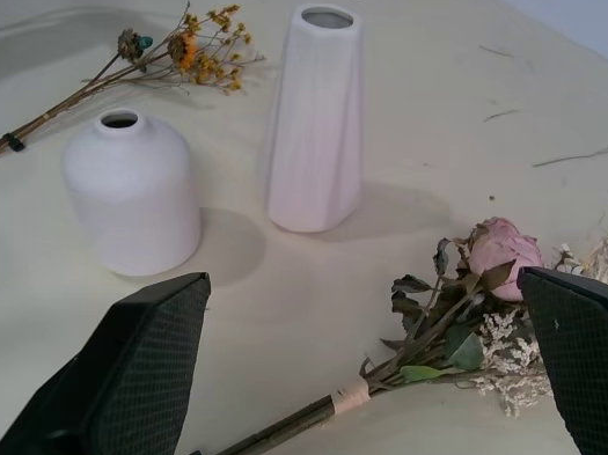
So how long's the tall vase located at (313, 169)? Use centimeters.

about 14.7 cm

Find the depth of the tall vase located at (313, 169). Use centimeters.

about 30.5 cm

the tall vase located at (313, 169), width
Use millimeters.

about 57 mm

